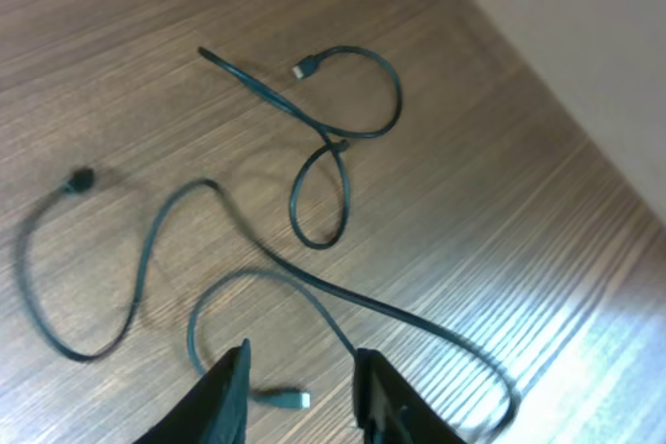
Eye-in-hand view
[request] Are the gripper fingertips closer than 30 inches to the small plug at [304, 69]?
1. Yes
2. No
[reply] 1
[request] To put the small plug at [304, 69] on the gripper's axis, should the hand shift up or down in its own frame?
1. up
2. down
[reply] 1
